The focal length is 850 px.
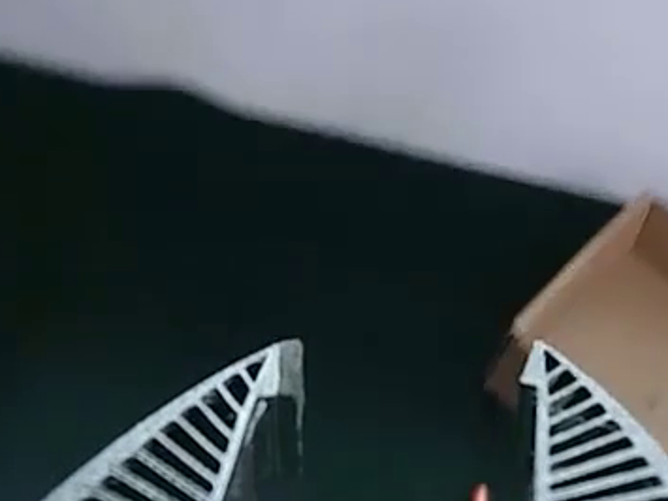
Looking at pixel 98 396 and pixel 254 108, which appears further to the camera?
pixel 254 108

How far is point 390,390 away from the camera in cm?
38.0

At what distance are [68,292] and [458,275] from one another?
7.51 inches

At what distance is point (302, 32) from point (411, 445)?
0.750ft

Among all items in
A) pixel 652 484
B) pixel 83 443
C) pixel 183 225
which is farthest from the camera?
pixel 183 225

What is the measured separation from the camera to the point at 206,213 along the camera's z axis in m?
0.429

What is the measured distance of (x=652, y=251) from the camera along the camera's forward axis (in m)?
0.470

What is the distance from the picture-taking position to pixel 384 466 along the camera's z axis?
1.161 feet

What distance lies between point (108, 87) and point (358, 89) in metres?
0.140

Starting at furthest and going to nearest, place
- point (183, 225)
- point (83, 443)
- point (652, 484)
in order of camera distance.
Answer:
point (183, 225) → point (83, 443) → point (652, 484)

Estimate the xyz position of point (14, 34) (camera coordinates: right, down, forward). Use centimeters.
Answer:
(-17.5, -11.8, 47.2)

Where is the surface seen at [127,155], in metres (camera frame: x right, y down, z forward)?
(-0.107, -0.049, 0.444)

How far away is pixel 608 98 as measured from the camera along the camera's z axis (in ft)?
1.565

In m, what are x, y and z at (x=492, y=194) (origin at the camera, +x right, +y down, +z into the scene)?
(0.092, -0.032, 0.493)

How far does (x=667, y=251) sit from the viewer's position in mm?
465

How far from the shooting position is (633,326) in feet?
1.426

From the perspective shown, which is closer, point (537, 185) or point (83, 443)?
point (83, 443)

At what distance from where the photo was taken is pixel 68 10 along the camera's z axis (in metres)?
0.459

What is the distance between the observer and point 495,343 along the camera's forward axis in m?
0.414

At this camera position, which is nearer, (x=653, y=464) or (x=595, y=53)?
(x=653, y=464)

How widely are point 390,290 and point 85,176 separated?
0.162 meters

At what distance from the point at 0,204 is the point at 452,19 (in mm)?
244

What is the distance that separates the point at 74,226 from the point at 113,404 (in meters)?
0.099
